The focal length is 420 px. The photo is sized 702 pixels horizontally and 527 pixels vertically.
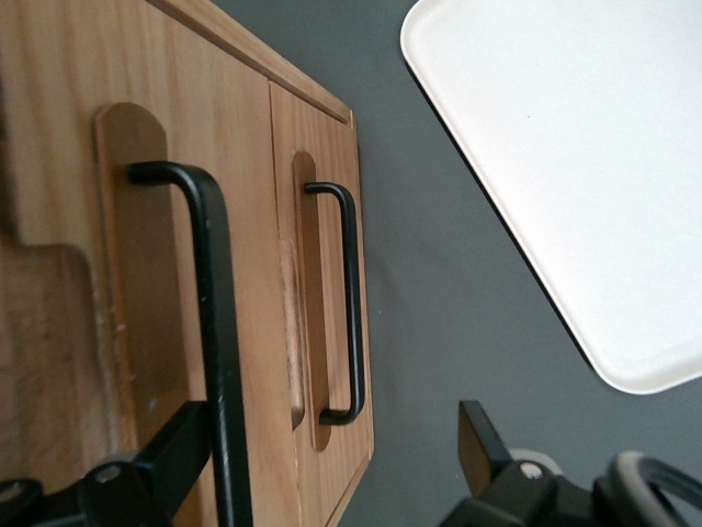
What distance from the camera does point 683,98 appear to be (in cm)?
32.2

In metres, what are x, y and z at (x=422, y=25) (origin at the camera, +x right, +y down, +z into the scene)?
(0.060, -0.213, 0.375)

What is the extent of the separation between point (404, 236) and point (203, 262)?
0.950 feet

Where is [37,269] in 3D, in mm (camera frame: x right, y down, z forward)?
(-87, 1, 114)

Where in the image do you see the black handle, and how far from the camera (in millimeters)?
(215, 328), 135 millimeters

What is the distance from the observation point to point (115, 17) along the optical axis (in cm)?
13.9

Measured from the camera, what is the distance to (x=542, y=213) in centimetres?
36.4

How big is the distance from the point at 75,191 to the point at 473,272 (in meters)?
0.328

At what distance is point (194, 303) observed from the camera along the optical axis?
0.171 metres

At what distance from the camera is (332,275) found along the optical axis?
1.062ft

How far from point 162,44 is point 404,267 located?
0.290 metres

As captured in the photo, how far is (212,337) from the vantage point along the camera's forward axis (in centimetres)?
13.5

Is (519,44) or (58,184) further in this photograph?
(519,44)

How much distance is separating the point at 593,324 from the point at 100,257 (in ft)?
1.214

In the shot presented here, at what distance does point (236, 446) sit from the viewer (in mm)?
142

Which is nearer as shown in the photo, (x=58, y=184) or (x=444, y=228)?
(x=58, y=184)

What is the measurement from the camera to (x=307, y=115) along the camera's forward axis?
0.962 feet

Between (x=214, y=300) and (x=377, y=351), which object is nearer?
(x=214, y=300)
